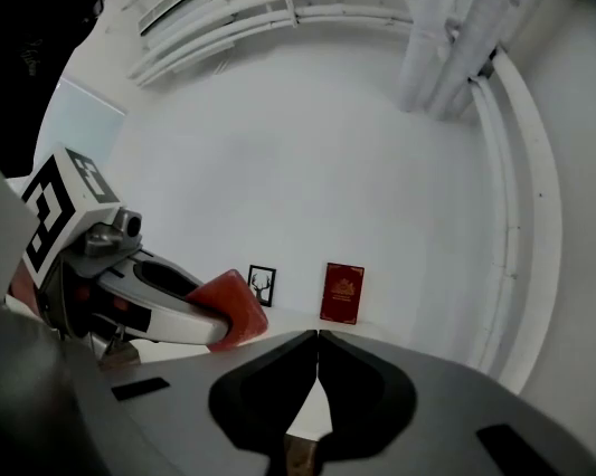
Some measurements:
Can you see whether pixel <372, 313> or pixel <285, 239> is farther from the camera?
pixel <285, 239>

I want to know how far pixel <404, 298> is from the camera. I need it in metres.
approximately 0.673 m

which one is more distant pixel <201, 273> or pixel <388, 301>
pixel <201, 273>

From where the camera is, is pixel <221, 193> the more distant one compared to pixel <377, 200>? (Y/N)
Y

